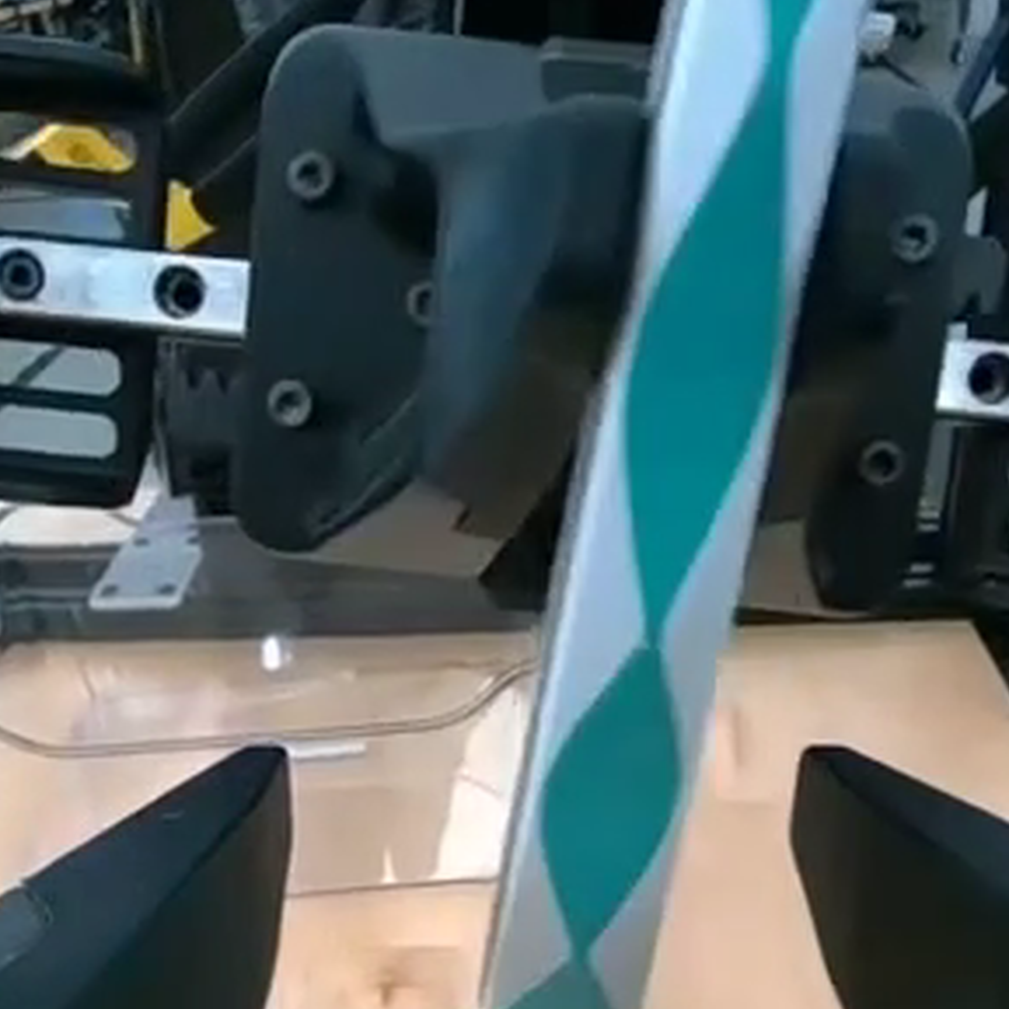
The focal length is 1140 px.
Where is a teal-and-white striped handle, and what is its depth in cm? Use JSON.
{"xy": [647, 577], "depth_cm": 8.2}
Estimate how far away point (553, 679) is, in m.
0.09
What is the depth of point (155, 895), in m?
0.07
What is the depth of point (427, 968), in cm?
40.2
